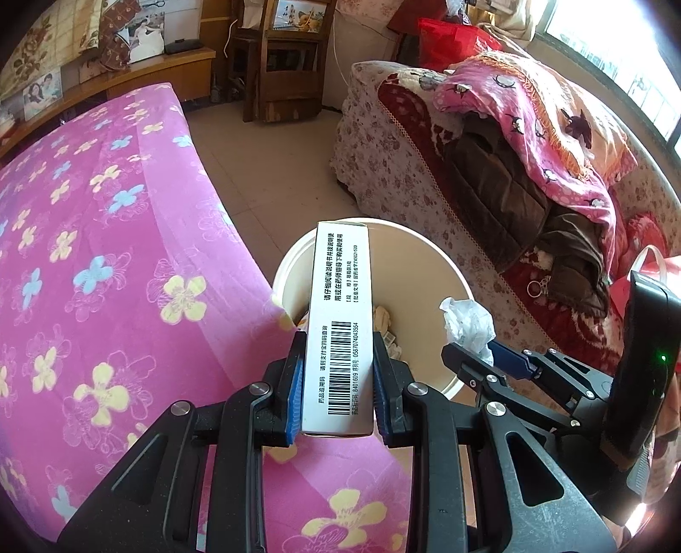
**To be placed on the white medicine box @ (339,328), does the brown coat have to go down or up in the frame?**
down

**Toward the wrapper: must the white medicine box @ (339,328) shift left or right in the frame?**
right

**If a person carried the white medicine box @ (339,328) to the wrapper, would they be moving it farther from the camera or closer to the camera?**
farther

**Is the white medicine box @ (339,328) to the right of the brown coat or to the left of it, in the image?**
left

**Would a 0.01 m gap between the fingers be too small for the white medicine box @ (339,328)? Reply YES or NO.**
YES

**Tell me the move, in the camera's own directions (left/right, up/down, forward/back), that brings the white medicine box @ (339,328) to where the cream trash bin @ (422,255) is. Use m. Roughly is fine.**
right: 0.12 m, up: 0.05 m, forward: 0.27 m

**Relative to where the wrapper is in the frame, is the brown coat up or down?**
up

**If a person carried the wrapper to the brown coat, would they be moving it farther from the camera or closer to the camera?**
farther

